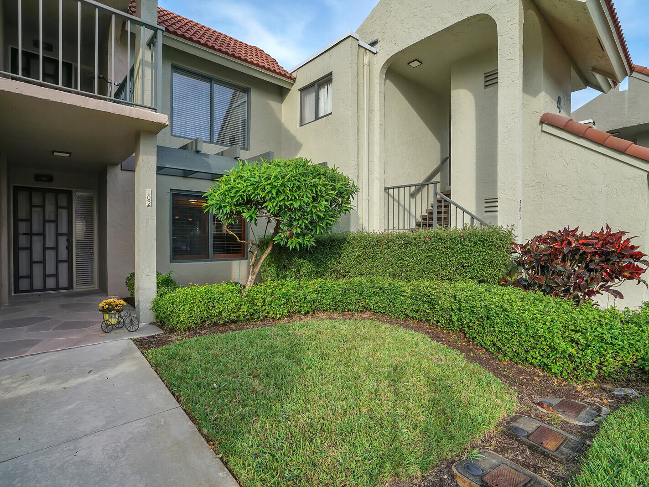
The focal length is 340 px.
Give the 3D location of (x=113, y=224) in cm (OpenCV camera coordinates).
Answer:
(-480, -43, 768)

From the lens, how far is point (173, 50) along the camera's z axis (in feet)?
26.3

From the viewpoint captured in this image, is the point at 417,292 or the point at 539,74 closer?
the point at 417,292

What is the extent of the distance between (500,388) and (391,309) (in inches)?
108

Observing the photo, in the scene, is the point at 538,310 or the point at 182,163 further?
the point at 182,163

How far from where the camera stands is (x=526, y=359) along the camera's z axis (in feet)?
13.0

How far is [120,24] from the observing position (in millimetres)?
7031

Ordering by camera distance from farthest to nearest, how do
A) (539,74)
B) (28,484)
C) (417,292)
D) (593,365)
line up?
(539,74) > (417,292) > (593,365) > (28,484)

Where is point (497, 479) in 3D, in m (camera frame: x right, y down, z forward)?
(1.11, 1.51, 2.17)

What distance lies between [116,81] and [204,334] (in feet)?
20.4

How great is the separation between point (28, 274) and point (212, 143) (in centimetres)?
522

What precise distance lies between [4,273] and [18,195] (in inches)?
77.5

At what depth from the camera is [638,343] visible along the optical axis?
341 centimetres

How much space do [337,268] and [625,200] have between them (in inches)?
205

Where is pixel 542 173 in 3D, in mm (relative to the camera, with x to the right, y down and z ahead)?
(4164, -1340, 6451)

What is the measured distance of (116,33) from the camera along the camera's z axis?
7214mm

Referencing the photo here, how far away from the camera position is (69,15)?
6.31 m

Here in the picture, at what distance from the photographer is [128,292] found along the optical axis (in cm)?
781

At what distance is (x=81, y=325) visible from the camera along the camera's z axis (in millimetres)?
5349

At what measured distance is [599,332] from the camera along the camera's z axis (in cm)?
354

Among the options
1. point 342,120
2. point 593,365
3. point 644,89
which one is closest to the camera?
point 593,365

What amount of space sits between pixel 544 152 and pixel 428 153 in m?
3.51

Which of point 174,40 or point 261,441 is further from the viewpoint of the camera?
point 174,40
